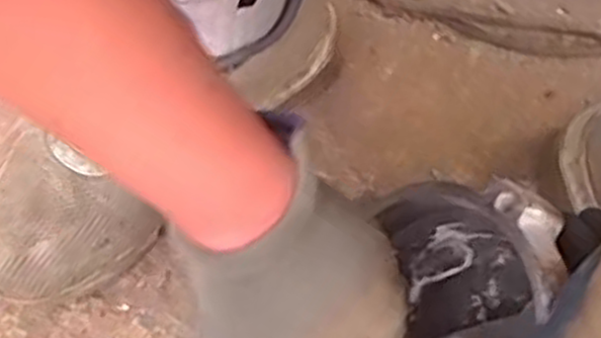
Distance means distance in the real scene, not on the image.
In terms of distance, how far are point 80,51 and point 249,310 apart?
12.3 centimetres

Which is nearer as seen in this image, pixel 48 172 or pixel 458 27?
pixel 48 172

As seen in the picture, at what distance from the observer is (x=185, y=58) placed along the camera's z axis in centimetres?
28.4

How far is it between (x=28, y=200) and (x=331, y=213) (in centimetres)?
23.8

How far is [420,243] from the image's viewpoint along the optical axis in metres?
0.453

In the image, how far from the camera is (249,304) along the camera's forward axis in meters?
0.317

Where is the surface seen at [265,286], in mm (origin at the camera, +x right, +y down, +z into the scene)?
(-14, 46, 316)

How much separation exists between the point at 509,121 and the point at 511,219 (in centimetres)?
26.0

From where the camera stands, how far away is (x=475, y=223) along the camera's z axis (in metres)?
0.420

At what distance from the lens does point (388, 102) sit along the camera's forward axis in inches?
23.87

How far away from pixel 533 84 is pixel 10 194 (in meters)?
0.396

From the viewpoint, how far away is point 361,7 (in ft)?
2.165

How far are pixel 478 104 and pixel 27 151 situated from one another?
0.331 meters

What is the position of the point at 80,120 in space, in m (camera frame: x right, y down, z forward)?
(-0.074, -0.016, 0.265)

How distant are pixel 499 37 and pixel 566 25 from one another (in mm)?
61

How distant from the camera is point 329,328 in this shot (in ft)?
1.076

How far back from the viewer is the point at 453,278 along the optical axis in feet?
1.443

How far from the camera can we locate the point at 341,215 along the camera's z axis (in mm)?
326

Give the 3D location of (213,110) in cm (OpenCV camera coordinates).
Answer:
(-3.2, -2.1, 29.3)
